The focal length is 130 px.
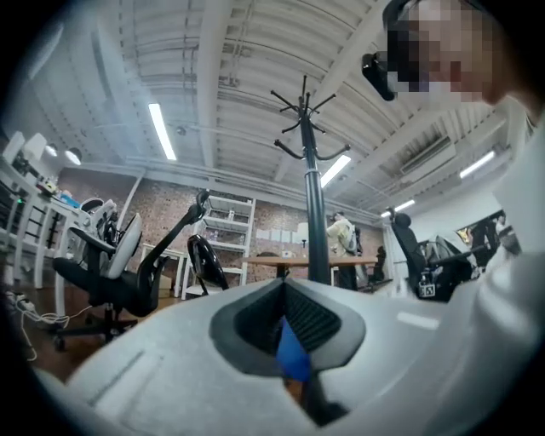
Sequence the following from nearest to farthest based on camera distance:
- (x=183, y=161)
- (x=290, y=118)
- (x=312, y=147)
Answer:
1. (x=312, y=147)
2. (x=290, y=118)
3. (x=183, y=161)

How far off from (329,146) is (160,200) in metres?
3.781

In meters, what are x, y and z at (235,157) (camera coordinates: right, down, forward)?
(-0.918, -1.321, 2.626)

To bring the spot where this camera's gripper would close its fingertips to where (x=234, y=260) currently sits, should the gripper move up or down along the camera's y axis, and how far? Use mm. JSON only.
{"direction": "down", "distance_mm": 813}

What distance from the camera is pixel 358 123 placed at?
5.593 feet

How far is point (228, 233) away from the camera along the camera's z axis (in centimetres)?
256.5

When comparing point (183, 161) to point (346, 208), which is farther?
point (346, 208)

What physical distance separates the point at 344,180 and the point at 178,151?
3.990 m

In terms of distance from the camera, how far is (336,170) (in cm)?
212.0

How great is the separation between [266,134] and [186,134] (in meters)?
1.594

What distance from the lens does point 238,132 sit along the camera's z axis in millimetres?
2072

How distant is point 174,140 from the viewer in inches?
80.26

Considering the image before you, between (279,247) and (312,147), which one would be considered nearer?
(312,147)

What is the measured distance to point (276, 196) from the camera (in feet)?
10.728

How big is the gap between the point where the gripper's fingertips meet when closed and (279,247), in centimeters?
278.0

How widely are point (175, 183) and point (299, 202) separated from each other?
10.386 ft

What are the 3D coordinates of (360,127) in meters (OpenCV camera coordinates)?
(1.470, -1.573, 1.751)

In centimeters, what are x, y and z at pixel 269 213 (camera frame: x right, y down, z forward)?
(-17.7, -7.9, 306.5)

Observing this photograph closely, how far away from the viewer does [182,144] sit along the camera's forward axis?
2.172 m

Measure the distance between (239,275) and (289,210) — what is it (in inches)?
76.00

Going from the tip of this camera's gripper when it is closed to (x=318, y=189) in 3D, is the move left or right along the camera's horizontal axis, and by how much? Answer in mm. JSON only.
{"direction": "right", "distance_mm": 109}

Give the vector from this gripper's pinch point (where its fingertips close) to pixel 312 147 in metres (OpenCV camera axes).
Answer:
(0.119, -0.296, 0.303)

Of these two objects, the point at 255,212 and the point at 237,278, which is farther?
the point at 255,212

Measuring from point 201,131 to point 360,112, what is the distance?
2580mm

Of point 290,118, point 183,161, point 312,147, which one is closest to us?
point 312,147

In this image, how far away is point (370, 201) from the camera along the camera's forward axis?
12.059 feet

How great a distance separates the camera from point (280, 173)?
2.709 metres
